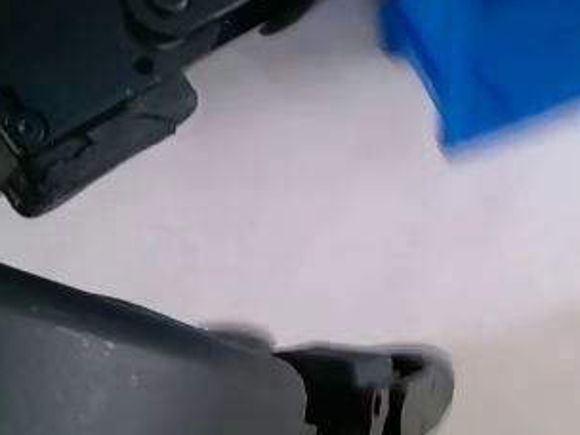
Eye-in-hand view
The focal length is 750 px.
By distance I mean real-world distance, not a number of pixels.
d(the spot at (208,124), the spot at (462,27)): 13.5 cm.
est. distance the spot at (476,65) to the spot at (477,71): 0.3 cm.
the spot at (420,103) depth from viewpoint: 38.3 cm.
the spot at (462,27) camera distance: 26.1 cm.
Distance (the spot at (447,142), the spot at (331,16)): 7.4 cm.
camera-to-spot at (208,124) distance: 35.0 cm.
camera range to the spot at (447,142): 30.7 cm.
